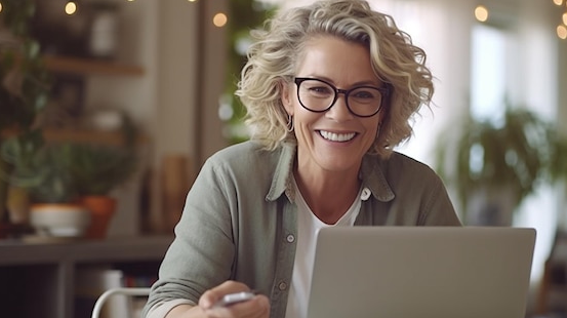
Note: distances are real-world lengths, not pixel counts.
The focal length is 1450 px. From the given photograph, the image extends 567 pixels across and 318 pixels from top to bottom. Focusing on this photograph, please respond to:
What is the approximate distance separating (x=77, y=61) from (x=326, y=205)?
139 inches

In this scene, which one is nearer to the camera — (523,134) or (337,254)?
(337,254)

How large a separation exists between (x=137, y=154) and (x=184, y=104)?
0.48 meters

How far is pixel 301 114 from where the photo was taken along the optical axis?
304 cm

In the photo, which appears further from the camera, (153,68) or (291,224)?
(153,68)

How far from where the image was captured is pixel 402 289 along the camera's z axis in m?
2.27

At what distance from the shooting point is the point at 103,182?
498 centimetres

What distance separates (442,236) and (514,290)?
208 mm

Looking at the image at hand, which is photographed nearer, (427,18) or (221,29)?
(221,29)

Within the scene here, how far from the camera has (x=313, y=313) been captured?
2222mm

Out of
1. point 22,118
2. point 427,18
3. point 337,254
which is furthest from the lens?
point 427,18

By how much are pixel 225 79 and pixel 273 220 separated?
4.57 metres

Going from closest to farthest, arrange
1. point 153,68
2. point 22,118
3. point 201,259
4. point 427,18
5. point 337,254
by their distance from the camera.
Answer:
point 337,254 < point 201,259 < point 22,118 < point 153,68 < point 427,18

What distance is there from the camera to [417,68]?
311 cm

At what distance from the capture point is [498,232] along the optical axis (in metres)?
2.37

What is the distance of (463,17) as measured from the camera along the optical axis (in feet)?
34.2

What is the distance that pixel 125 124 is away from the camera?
6.78 meters

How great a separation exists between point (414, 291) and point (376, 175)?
973 millimetres

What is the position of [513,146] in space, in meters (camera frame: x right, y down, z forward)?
(1.68, -0.09, 10.61)

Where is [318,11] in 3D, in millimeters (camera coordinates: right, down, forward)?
(74, -312, 3074)

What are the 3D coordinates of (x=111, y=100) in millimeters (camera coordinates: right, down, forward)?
(-833, -285, 7026)

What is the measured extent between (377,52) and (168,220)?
11.8 feet

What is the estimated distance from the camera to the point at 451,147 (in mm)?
10313
